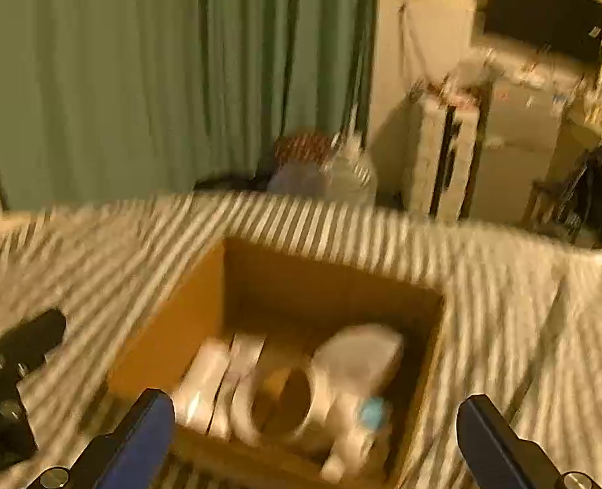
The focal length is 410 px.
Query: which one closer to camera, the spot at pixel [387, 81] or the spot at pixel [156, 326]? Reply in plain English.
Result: Should be the spot at pixel [156, 326].
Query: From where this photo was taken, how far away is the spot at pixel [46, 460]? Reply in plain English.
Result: I'd say 25 cm.
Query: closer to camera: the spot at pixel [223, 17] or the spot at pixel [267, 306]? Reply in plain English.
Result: The nearer one is the spot at pixel [267, 306].
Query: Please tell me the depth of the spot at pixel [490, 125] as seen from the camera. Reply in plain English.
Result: Approximately 170 cm.
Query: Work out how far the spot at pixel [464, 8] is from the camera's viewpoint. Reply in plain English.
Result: Depth: 178 cm.
